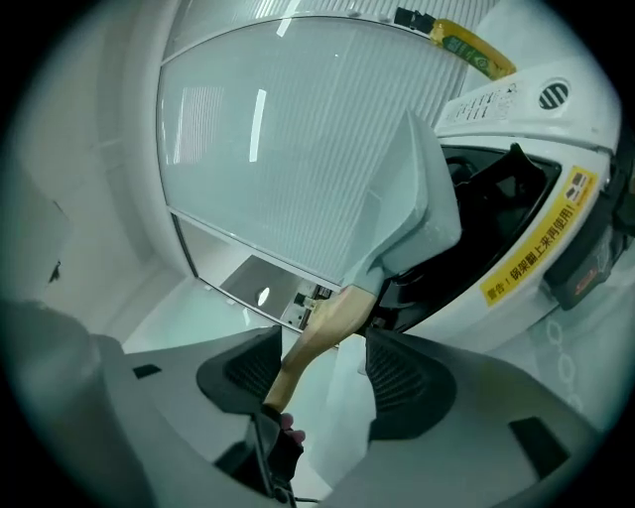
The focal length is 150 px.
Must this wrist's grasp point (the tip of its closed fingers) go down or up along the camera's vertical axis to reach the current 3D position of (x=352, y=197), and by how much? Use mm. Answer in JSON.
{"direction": "up", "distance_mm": 260}

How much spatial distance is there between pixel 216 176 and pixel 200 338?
143.8cm

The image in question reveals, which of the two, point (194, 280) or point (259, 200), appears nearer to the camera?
point (259, 200)

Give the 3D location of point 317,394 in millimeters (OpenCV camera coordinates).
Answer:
(-9, 1335, 1129)

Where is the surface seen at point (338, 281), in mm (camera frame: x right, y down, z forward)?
(106, 139, 785)

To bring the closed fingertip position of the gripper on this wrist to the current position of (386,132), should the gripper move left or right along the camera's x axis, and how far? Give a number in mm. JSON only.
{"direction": "right", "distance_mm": 210}

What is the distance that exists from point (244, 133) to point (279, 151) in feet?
0.596

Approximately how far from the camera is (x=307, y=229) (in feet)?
2.154

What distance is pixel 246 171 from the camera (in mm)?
567

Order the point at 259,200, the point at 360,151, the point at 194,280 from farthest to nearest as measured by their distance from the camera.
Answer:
1. the point at 194,280
2. the point at 259,200
3. the point at 360,151

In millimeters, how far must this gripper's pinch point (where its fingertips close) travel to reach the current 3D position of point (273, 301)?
2357

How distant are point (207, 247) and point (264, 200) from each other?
1.533m

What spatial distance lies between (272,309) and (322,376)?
1.262 metres

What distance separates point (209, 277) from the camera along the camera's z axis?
1506 millimetres

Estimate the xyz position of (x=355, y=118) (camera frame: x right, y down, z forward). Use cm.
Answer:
(11.2, -41.6, 35.5)

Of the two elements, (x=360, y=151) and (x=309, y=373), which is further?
(x=309, y=373)

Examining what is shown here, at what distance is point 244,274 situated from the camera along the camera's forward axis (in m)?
2.004

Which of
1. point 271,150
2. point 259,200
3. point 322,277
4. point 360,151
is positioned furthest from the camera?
point 322,277

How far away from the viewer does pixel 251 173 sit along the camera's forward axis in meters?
0.568

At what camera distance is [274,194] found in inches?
23.72

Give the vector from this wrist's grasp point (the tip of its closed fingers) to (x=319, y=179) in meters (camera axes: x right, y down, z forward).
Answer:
(0.011, -0.329, 0.402)

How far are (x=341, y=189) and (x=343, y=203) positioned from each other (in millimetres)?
56

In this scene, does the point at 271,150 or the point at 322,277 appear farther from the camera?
the point at 322,277

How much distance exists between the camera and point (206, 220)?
0.835 metres

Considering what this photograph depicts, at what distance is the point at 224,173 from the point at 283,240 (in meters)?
0.445

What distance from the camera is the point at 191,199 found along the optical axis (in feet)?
2.533

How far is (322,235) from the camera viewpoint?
0.650 m
